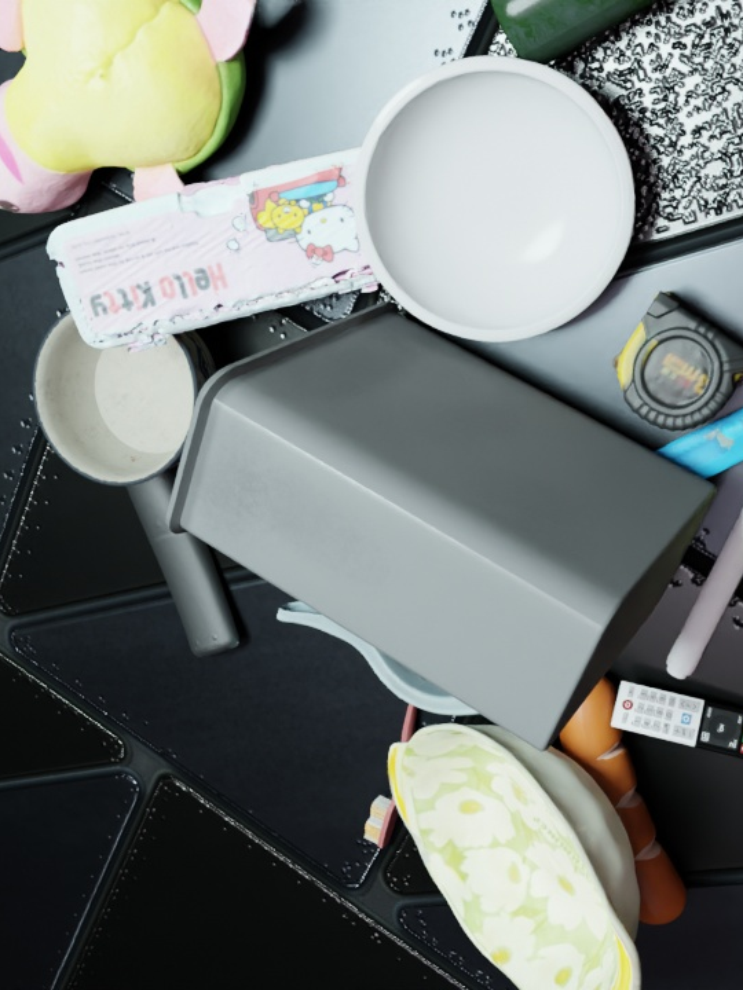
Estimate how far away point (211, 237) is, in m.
0.70
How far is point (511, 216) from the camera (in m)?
0.66
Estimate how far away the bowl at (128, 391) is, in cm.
79.7
